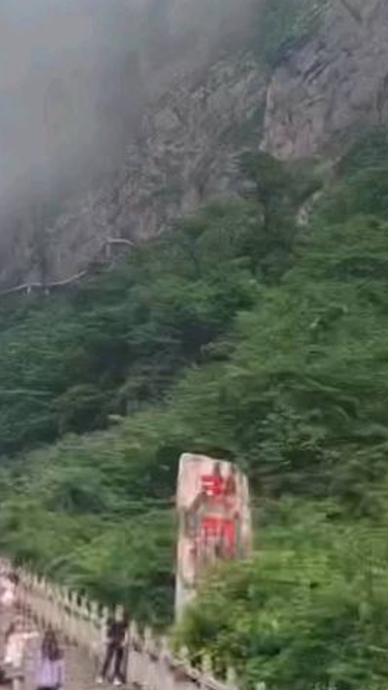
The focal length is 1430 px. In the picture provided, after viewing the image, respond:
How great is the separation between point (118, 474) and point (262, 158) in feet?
71.2

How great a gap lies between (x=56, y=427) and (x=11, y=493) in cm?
1202

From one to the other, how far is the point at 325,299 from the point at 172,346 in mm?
14316

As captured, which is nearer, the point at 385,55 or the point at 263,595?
the point at 263,595

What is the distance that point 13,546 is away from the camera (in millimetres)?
34018

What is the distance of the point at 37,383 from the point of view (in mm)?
57485

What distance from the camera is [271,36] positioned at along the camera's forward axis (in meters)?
73.7

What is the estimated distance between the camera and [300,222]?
5442cm

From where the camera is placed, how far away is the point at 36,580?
28.4 m

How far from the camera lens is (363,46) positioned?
62177mm

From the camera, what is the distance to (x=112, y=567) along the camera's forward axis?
24925mm

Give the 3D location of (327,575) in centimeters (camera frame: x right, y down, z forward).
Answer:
(151, 262, 1623)

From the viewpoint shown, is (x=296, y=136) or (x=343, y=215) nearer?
(x=343, y=215)

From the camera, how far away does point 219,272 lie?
5138cm

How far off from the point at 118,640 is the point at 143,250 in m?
45.9

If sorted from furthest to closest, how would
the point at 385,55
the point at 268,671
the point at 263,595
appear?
the point at 385,55, the point at 263,595, the point at 268,671

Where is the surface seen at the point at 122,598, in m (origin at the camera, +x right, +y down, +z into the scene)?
(-1.21, 4.29, 24.13)

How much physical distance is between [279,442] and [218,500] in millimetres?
9624

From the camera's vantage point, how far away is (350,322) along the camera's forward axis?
33943 mm

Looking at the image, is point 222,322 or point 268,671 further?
point 222,322

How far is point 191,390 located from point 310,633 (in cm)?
2429

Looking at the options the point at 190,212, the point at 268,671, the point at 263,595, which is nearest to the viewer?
the point at 268,671

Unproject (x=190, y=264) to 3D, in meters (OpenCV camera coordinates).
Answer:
(-0.15, -3.05, 54.53)
